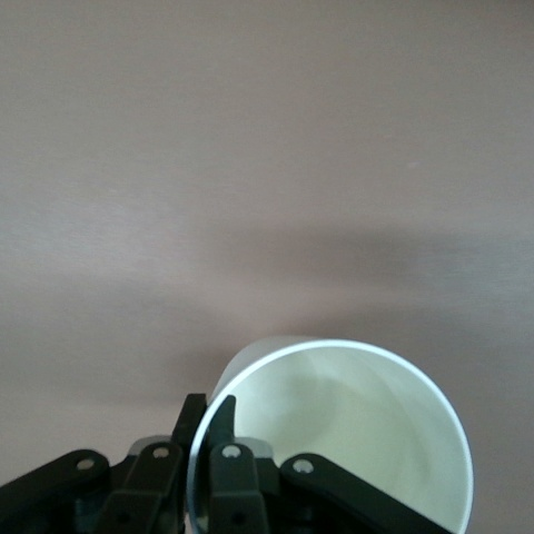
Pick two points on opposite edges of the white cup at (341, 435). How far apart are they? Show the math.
Physical size ≈ 8.0 cm
Endpoints: (195, 435), (465, 435)
Size in pixels = 465 − 195 = 270 px
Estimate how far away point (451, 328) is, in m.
0.255
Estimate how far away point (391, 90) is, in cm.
24.9
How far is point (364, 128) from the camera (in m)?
0.251
